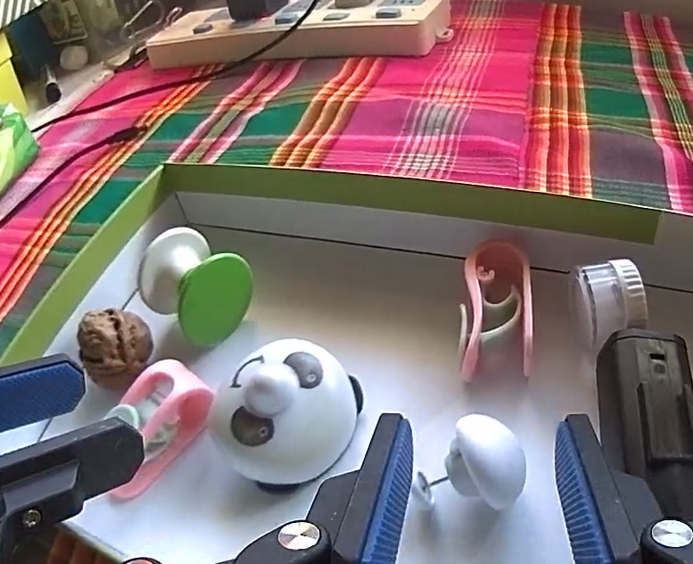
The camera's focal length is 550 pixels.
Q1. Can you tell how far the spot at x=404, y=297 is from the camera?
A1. About 19.3 centimetres from the camera.

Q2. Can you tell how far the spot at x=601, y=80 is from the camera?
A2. About 29.4 centimetres from the camera.

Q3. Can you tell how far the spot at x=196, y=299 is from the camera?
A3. About 18.0 centimetres from the camera.

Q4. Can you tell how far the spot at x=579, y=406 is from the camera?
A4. About 14.9 centimetres from the camera.

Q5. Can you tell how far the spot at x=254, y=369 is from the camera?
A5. About 15.5 centimetres from the camera.

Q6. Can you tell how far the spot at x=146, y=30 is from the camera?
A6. About 53.9 centimetres from the camera.

